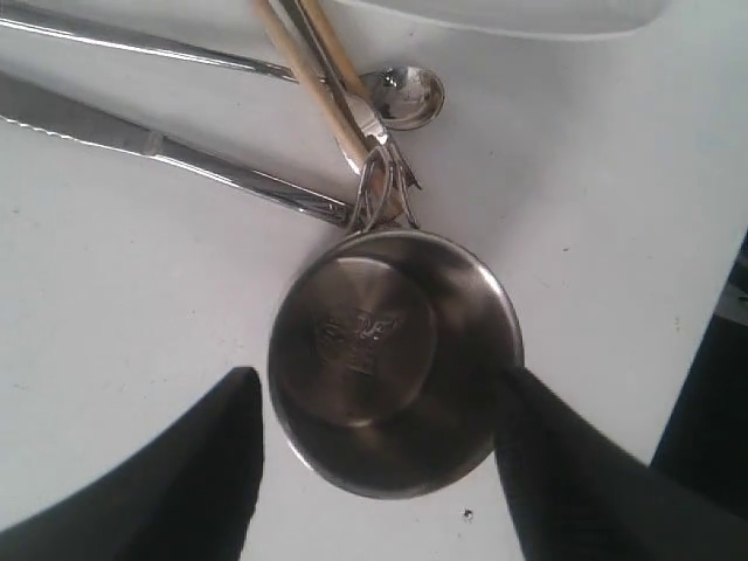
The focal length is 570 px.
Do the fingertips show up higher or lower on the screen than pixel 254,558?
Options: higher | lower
higher
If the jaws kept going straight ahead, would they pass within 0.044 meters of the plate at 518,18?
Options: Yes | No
No
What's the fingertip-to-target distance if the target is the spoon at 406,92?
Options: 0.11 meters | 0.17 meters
0.17 meters
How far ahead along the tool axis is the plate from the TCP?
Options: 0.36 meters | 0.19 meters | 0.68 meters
0.19 meters
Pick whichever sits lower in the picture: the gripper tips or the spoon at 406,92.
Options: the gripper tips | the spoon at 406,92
the gripper tips
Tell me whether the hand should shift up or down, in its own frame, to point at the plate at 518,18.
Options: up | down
up
